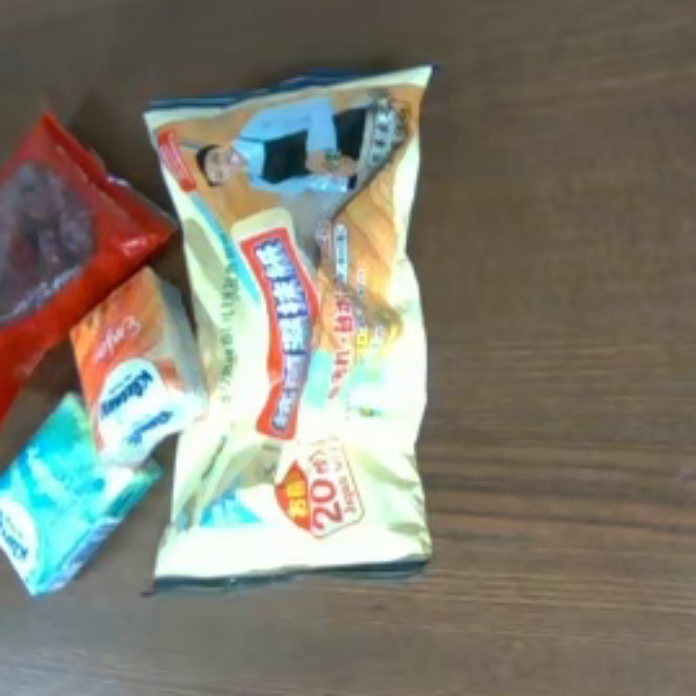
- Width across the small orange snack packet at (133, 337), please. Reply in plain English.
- I'd say 53 mm.
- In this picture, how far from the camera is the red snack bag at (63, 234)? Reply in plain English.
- It's roughly 392 mm from the lens.
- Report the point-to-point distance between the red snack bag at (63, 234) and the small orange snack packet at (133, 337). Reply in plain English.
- That's roughly 73 mm.
